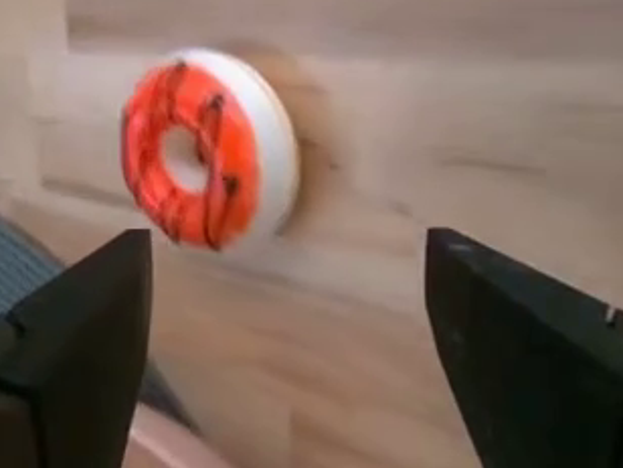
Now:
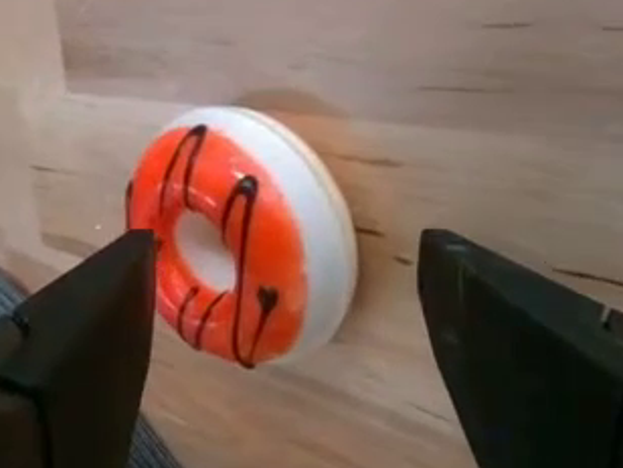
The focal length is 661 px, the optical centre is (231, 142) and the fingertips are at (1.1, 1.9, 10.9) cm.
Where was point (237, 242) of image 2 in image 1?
[212, 148]
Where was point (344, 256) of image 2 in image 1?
[291, 157]
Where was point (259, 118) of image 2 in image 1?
[229, 57]
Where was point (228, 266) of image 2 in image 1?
[200, 172]
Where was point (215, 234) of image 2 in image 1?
[192, 142]
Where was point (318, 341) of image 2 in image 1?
[274, 227]
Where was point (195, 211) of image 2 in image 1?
[176, 124]
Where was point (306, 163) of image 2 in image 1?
[263, 87]
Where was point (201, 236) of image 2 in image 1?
[180, 144]
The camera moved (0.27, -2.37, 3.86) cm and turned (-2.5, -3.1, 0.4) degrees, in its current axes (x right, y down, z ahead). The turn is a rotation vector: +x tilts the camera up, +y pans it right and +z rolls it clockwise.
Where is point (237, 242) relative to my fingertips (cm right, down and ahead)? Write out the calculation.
Match in image 1: (212, 148)
Lens distortion: small
Corrected for the turn = (212, 148) rotated by (2.5, 3.1, -0.4) degrees = (248, 119)
Shift in y = 119 - 242 = -123 px
Pixels from centre = 119 - 142 = -23 px
Depth = (focal length * move down - pixels from centre * move ahead) / shift = (661 * (-2.37) - (-23) * 3.86) / (-123) = (-1566.57 - (-88.78)) / (-123) = -1477.79 / (-123) = 12.0 cm
Right of the camera = (x - centre x) * depth / focal length = (237 - 231) * 12.0 / 661 = 0.1 cm
Down from the camera = (y - centre y) * depth / focal length = (242 - 142) * 12.0 / 661 = 1.8 cm
From the fingertips = (right, down, depth) - fingertips = (0.1, 1.8, 12.0) - (1.1, 1.9, 10.9) = (-1.0, -0.1, 1.1) cm
Between the fingers? maybe
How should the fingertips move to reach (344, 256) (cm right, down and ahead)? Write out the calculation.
Match in image 1: (291, 157)
Lens distortion: small
Corrected for the turn = (291, 157) rotated by (2.5, 3.1, -0.4) degrees = (327, 128)
Shift in y = 128 - 256 = -128 px
Pixels from centre = 128 - 142 = -14 px
Depth = (focal length * move down - pixels from centre * move ahead) / shift = (661 * (-2.37) - (-14) * 3.86) / (-128) = (-1566.57 - (-54.04)) / (-128) = -1512.53 / (-128) = 11.8 cm
Right of the camera = (x - centre x) * depth / focal length = (344 - 231) * 11.8 / 661 = 2.0 cm
Down from the camera = (y - centre y) * depth / focal length = (256 - 142) * 11.8 / 661 = 2.0 cm
From the fingertips = (right, down, depth) - fingertips = (2.0, 2.0, 11.8) - (1.1, 1.9, 10.9) = (0.9, 0.1, 0.9) cm
Between the fingers? maybe
